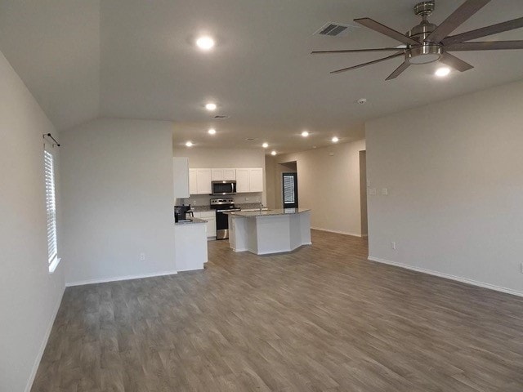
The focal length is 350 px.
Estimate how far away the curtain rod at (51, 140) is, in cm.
391.4
